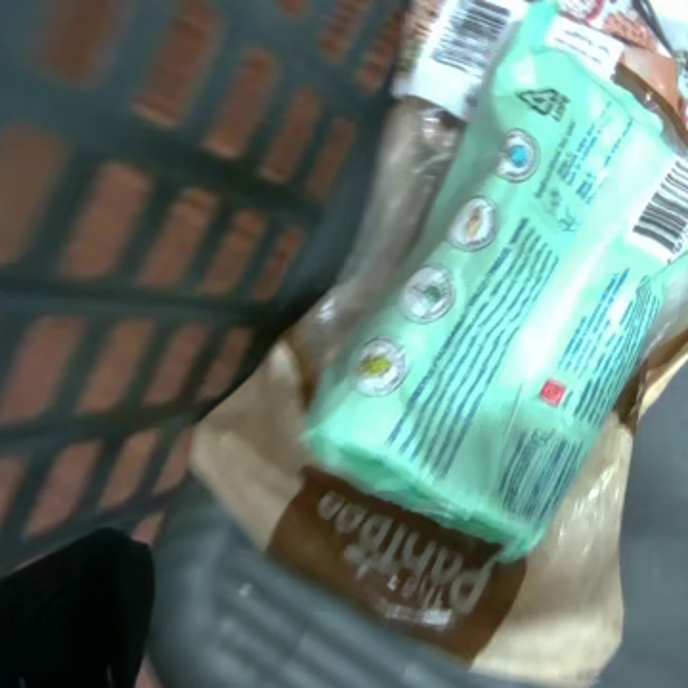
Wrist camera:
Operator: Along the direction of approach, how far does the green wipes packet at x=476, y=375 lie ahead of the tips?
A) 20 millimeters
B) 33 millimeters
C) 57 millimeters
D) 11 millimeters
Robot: C
